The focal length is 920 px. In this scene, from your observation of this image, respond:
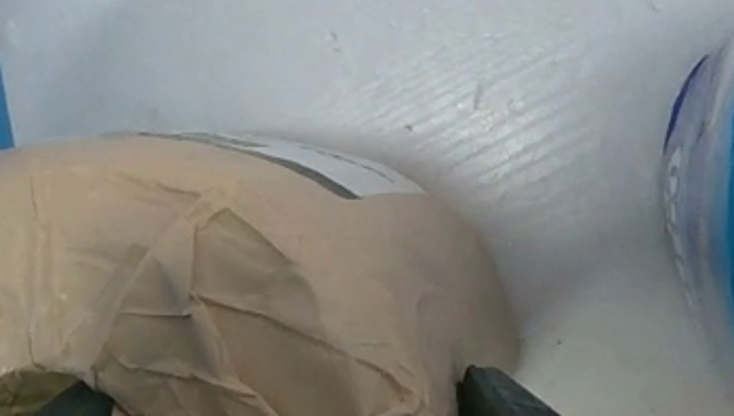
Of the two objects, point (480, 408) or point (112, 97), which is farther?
point (112, 97)

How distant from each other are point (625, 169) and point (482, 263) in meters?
0.040

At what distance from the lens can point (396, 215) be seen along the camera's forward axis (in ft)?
0.478

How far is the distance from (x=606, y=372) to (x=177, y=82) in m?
0.124

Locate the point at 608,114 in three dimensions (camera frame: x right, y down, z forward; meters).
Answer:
(0.053, -0.020, 0.208)

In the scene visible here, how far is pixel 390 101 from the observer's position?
0.714 feet

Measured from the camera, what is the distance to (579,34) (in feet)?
0.683

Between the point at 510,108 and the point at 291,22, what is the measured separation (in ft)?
0.184

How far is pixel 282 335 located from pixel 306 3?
129mm

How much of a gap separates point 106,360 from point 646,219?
0.136m

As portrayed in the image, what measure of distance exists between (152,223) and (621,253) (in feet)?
0.420

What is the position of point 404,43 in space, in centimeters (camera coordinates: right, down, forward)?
(0.8, -3.8, 21.6)

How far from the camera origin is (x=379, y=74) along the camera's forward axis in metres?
0.218

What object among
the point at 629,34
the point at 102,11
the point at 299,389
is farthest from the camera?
the point at 102,11

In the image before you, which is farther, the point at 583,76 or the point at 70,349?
the point at 583,76

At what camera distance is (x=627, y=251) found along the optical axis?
0.208 meters

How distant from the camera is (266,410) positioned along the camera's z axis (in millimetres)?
107

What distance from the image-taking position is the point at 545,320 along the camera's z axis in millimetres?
213

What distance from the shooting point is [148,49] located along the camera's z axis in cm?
22.9

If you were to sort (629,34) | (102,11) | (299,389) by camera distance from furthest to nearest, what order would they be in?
(102,11) > (629,34) > (299,389)

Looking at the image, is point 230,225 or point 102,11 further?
point 102,11

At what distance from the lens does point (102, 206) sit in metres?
0.114

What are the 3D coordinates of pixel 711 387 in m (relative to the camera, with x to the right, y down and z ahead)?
(0.077, 0.040, 0.206)
